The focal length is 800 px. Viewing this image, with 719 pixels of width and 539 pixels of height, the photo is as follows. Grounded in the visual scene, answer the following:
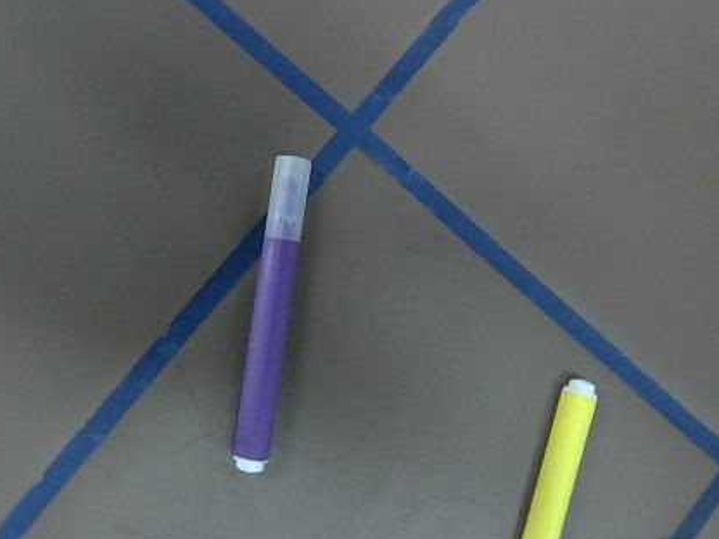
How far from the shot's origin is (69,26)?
33.1cm

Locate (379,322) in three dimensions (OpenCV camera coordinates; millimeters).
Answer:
(9, 23, 351)

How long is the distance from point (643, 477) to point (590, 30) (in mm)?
208

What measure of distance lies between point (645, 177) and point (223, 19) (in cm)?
20.4

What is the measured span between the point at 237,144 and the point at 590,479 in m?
0.218

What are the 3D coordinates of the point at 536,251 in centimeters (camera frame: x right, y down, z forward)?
(8.0, -0.8, 36.5)

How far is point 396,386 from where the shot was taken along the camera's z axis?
0.351 metres

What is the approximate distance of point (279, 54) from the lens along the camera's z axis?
0.347m

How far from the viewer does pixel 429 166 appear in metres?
0.358

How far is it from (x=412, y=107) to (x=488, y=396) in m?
0.133

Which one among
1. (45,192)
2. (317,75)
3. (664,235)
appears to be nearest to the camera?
(45,192)

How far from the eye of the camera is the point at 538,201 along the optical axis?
14.43 inches

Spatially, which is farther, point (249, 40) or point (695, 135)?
point (695, 135)

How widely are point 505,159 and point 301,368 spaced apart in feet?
0.430

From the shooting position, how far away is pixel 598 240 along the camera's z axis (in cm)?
37.1

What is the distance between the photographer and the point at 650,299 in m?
0.375

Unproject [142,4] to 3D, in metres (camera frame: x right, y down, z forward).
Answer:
(-0.092, -0.112, 0.337)

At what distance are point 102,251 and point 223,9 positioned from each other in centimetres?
11.5

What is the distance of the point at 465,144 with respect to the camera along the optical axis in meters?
0.361

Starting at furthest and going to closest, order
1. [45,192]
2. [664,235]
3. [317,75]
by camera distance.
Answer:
1. [664,235]
2. [317,75]
3. [45,192]

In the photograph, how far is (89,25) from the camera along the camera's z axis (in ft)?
1.092

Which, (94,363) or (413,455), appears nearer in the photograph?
(94,363)
